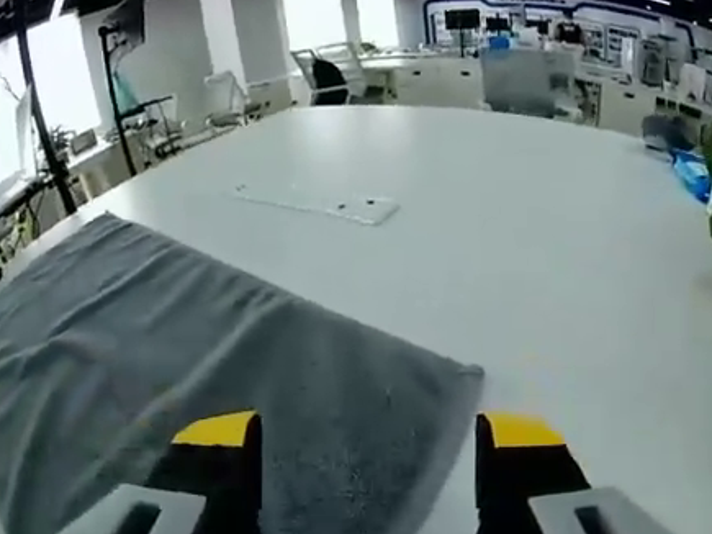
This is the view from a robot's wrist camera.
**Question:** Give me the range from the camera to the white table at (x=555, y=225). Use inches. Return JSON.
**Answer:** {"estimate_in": 12.3}

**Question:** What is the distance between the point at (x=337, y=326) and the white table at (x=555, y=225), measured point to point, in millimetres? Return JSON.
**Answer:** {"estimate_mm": 245}

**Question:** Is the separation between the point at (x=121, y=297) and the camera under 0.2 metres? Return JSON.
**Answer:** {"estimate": false}

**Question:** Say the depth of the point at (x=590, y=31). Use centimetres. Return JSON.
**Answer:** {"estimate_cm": 373.4}

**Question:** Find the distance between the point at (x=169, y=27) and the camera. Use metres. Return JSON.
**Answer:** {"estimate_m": 3.496}

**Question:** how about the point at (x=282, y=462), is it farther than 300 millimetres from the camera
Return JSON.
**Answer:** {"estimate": false}

